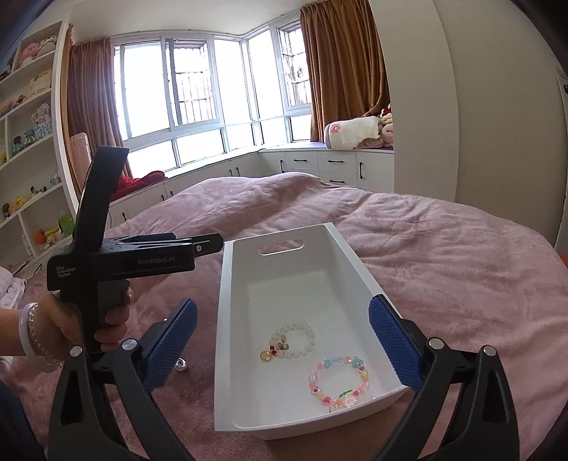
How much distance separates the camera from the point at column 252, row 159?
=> That's 216 cm.
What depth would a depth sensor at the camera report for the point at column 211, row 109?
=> Approximately 229 cm.
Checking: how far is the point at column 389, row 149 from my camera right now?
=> I'd estimate 135 cm.
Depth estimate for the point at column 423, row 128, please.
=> 87 cm or so.
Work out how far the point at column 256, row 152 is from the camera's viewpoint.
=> I'd say 218 cm.
